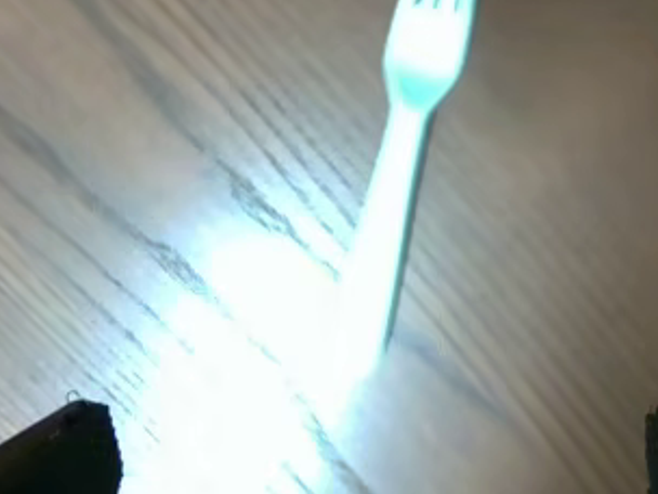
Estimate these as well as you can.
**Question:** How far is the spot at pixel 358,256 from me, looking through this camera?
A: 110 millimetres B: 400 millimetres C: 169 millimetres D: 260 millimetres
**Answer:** D

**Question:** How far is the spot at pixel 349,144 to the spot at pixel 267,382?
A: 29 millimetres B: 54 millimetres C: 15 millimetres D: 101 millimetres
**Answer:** D

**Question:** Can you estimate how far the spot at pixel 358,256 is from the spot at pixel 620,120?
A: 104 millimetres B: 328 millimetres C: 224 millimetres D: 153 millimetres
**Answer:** A

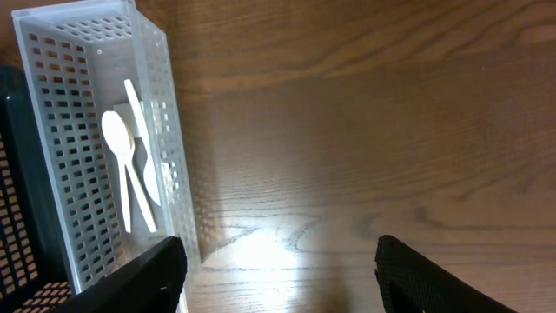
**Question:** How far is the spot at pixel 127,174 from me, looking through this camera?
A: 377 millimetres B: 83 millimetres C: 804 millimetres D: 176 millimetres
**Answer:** A

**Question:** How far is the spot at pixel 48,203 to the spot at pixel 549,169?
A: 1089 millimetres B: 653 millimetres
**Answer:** B

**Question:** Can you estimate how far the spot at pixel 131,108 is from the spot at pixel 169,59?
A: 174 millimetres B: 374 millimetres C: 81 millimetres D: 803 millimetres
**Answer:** C

